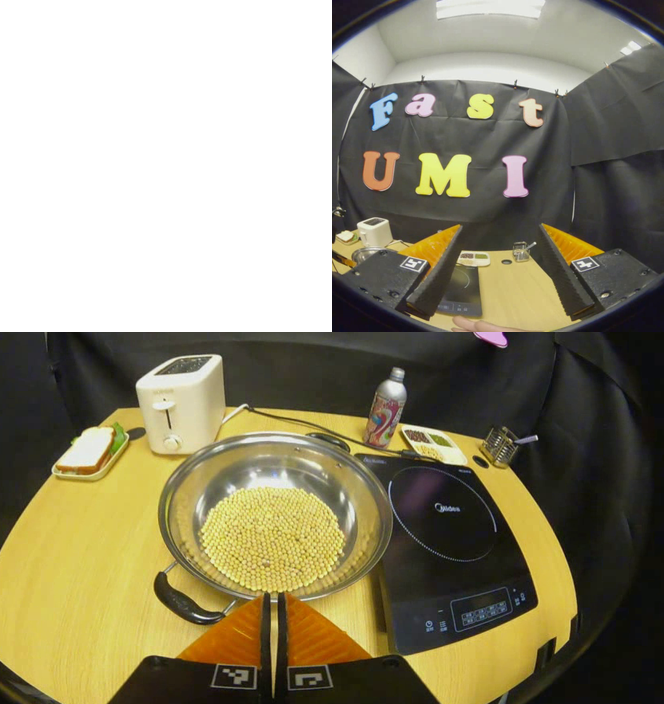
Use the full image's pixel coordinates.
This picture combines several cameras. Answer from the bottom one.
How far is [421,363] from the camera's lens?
0.575m

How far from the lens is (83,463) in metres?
0.263

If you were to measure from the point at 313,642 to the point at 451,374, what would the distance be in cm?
83.9

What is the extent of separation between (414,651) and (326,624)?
0.510 ft

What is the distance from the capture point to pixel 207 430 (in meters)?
0.371

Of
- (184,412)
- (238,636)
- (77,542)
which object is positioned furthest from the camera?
(184,412)

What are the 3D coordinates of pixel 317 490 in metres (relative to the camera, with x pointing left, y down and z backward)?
(0.021, -0.044, -0.355)

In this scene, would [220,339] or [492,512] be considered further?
[220,339]

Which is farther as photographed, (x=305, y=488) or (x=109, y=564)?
(x=305, y=488)

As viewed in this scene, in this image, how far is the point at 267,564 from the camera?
0.895 ft

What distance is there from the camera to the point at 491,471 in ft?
1.811

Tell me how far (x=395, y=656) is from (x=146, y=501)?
374 millimetres

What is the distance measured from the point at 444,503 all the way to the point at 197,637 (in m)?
0.379

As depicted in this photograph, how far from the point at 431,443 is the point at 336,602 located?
450 millimetres

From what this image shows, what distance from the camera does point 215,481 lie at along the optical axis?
30.7 cm

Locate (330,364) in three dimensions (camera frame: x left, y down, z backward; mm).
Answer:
(-16, -456, -565)

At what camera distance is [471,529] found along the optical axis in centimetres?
34.0

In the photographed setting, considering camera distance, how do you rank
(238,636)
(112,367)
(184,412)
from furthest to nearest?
(112,367) → (184,412) → (238,636)

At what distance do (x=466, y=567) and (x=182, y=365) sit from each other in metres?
0.590

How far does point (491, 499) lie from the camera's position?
40.4 centimetres

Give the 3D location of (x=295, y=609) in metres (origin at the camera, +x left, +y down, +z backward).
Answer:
(0.018, 0.058, -0.132)

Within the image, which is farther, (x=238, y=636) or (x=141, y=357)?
(x=141, y=357)

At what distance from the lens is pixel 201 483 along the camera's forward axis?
0.290 m
